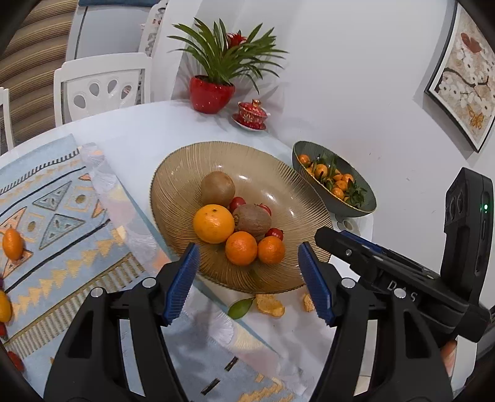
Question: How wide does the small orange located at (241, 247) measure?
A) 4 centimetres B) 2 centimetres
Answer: A)

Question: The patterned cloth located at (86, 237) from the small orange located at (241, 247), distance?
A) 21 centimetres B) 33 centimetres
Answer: A)

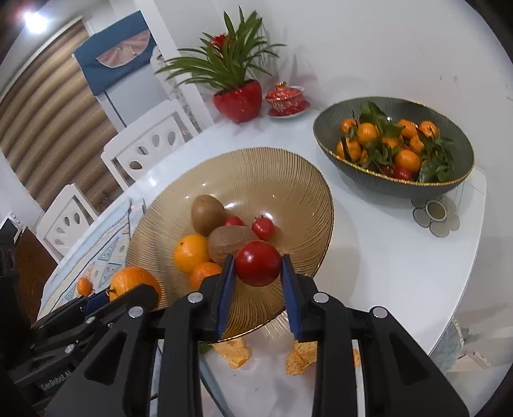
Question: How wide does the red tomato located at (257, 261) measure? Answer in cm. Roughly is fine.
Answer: 3 centimetres

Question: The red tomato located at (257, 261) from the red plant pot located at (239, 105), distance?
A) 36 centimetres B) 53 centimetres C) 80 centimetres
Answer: B)

